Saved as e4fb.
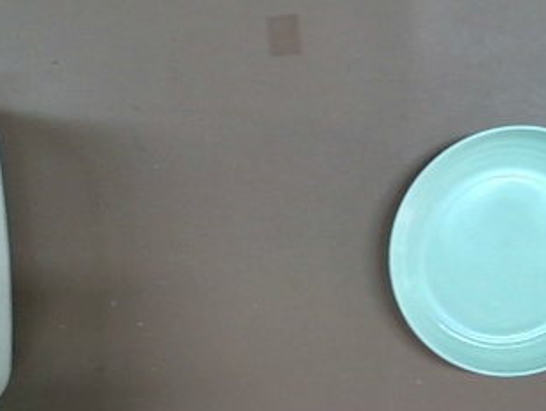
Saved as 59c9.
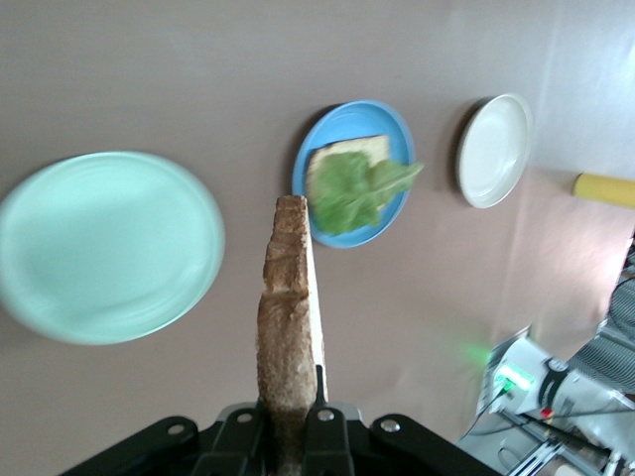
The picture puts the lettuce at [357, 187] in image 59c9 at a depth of 51.0 centimetres.
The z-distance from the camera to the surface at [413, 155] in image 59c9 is 60.2 centimetres.
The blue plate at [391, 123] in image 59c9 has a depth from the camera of 53.2 centimetres.
